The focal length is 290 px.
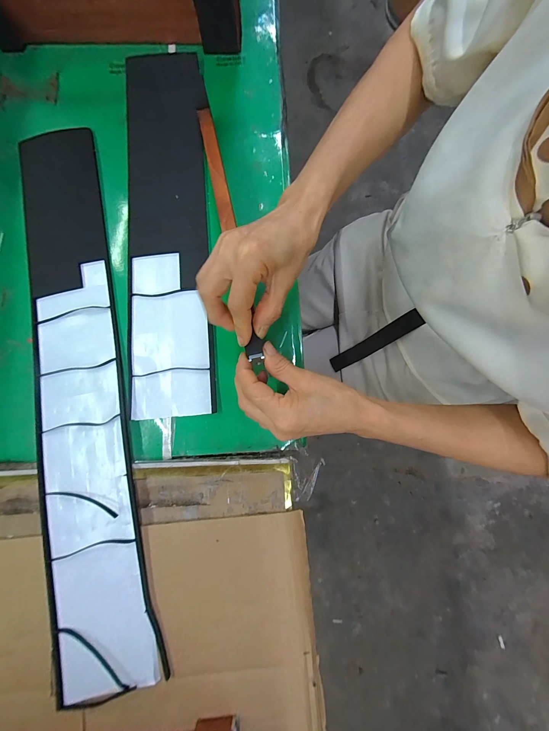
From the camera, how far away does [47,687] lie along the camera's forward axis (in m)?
0.28

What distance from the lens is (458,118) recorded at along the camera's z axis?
193 mm

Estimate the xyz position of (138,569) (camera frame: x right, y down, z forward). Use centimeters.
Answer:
(-13.7, 20.6, 29.1)

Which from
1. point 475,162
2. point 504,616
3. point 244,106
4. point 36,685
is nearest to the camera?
point 475,162

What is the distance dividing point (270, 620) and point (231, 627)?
3.9 cm

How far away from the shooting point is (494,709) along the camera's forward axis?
83.9 centimetres

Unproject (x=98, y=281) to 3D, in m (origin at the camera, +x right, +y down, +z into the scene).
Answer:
(-0.211, -0.102, 0.347)

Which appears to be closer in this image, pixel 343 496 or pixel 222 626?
pixel 222 626

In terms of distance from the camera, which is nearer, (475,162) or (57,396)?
(475,162)

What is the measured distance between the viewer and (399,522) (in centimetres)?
91.4

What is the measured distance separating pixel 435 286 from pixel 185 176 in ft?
1.05

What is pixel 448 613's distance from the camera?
2.860 ft

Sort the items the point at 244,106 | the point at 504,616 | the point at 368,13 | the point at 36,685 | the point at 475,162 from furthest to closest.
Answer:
1. the point at 368,13
2. the point at 504,616
3. the point at 244,106
4. the point at 36,685
5. the point at 475,162

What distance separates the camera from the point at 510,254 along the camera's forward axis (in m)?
0.17

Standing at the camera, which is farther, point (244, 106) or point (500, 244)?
point (244, 106)

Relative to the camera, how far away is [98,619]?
0.29 m

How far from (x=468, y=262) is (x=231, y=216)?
0.22m

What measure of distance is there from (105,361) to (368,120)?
0.35 m

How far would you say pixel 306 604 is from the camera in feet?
0.95

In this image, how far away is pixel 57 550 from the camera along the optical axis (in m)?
0.29

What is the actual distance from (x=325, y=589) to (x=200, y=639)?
77.7cm

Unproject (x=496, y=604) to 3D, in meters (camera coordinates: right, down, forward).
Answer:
(0.666, 0.719, 0.865)

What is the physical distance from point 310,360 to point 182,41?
1.635ft
